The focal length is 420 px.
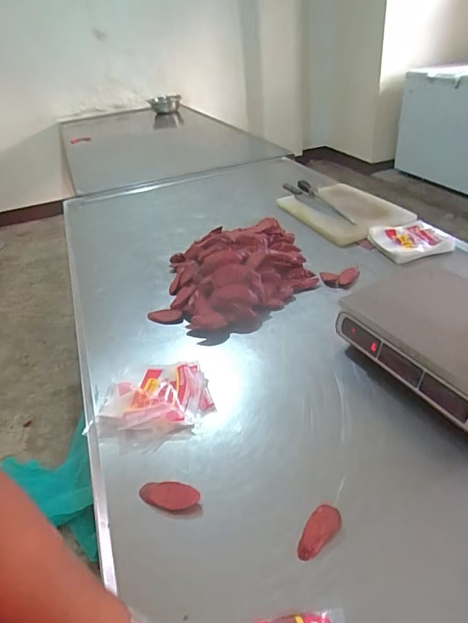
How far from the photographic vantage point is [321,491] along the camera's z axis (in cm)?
64.4

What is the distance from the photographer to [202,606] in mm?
532

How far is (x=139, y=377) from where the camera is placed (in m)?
0.921

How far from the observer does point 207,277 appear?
108.4cm

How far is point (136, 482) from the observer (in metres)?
0.692

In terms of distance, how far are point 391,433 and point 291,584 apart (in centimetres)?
29.3

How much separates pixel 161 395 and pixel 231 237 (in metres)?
0.521

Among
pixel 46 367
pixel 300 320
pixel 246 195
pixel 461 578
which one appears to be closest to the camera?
pixel 461 578

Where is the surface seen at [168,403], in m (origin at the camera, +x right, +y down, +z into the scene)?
(-0.124, 0.174, 0.803)

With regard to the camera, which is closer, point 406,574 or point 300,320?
point 406,574

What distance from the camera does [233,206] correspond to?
164.6 centimetres

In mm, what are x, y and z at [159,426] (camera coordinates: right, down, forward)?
(-134, 208, 764)

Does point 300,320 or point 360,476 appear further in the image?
point 300,320

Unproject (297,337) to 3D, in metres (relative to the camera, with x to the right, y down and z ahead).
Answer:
(0.146, 0.058, 0.967)

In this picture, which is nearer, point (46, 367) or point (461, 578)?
point (461, 578)

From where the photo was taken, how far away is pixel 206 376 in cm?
89.0

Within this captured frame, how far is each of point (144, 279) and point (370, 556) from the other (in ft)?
3.065

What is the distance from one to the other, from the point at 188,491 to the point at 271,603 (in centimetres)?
19.4

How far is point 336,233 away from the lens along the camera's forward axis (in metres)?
1.359

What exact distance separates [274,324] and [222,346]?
142mm

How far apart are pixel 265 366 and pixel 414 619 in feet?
1.605

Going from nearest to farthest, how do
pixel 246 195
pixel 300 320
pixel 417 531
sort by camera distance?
pixel 417 531 < pixel 300 320 < pixel 246 195

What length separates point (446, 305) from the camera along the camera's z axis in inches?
32.98
